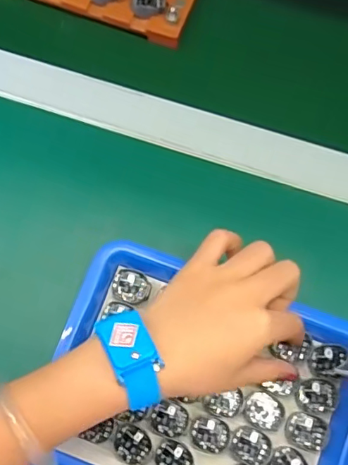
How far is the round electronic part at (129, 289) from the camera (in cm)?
38.4
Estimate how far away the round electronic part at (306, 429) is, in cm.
35.8
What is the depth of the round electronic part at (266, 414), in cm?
36.3
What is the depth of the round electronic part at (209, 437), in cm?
35.9
